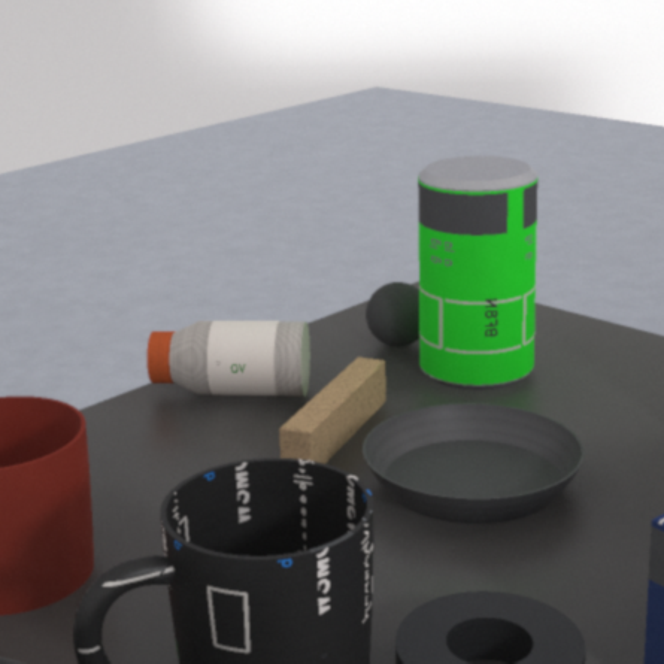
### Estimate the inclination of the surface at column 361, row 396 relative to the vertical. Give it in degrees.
1

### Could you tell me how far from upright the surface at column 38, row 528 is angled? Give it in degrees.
2

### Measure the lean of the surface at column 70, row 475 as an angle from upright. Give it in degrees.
1

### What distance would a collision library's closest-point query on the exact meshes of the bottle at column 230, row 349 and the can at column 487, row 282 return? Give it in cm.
6.4

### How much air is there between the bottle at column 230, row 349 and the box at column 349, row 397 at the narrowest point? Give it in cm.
2.4

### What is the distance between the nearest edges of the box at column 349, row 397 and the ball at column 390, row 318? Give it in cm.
6.6

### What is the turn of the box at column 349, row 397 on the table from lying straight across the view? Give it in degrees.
66

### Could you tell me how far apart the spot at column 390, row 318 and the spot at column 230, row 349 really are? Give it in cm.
11.4

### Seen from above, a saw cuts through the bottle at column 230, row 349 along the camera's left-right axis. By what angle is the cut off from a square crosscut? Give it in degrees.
84

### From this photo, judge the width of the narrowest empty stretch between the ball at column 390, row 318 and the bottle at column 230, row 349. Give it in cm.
5.4

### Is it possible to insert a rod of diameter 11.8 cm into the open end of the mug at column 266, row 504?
no

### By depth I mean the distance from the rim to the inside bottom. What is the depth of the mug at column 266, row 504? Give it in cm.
7.8

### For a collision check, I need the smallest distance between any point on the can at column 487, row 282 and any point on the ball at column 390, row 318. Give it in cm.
1.0

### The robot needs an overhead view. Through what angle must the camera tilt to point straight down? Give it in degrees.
69

